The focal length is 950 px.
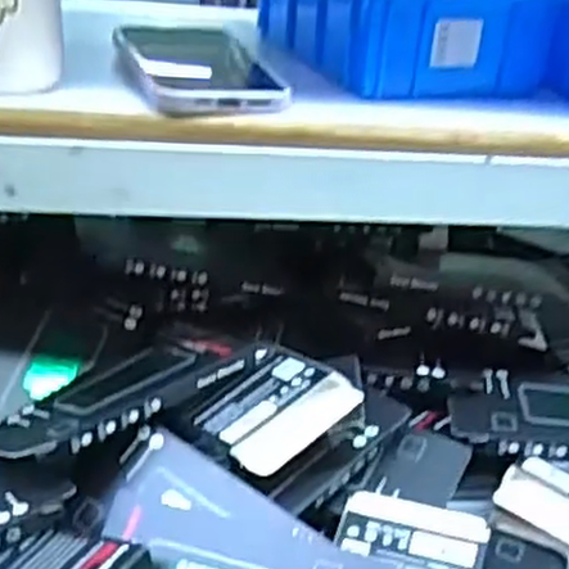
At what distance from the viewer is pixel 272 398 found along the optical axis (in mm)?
523

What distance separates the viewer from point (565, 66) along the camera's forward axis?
0.564 meters

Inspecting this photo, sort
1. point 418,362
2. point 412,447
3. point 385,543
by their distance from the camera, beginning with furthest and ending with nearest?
point 418,362, point 412,447, point 385,543

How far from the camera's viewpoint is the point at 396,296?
0.638m

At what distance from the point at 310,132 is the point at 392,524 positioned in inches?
8.36

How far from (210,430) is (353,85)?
0.212 metres

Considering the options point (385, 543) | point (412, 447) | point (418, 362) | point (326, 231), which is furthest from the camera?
point (326, 231)

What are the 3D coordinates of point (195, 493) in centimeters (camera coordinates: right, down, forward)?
(-4.7, 11.1, 49.6)

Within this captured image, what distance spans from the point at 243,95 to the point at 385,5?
3.75 inches

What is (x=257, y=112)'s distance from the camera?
1.625ft

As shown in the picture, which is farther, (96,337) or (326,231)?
(326,231)

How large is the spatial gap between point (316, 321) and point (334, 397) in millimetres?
105

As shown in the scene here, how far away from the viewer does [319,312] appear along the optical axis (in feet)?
2.051

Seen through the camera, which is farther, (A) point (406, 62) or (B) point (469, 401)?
(B) point (469, 401)

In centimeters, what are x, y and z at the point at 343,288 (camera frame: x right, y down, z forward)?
(4.0, 0.3, 63.9)

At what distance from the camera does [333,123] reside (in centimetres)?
50.3

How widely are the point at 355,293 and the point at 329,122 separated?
161mm

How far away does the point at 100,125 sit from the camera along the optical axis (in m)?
0.489

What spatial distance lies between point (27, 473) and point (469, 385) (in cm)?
27.1

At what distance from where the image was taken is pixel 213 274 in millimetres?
688

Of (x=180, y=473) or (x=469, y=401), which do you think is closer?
(x=180, y=473)

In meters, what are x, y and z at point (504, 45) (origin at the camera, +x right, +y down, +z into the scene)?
(0.127, -0.137, 0.556)

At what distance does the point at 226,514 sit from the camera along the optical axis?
19.13 inches
